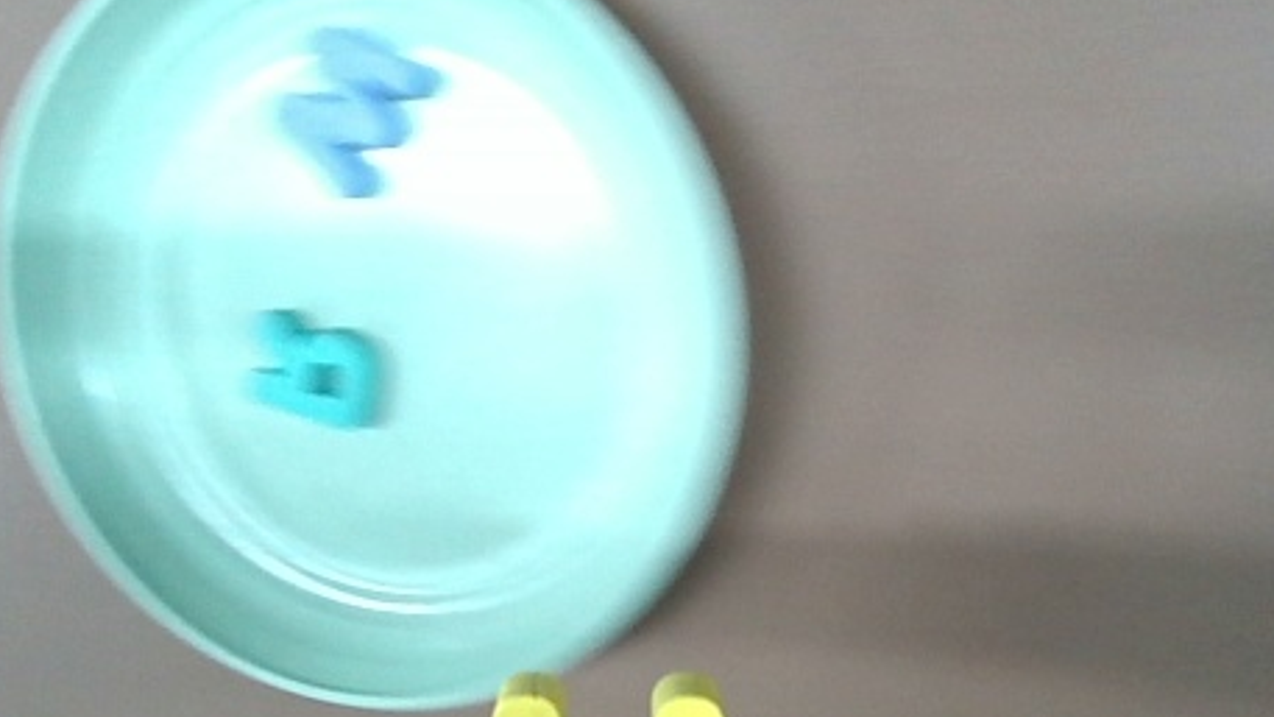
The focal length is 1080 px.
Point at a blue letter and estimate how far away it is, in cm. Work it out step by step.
Location: (352, 110)
Endpoints: (318, 160), (386, 45)
Apparent span = √((386 - 318)² + (160 - 45)²) = 134 px
True span ≈ 3.4 cm
Distance from the camera = focal length × true span / apparent span = 1080 × 3.4 / 134 = 27.4 cm
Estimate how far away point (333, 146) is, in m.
0.27
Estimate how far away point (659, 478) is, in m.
0.26
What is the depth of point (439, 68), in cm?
26.3
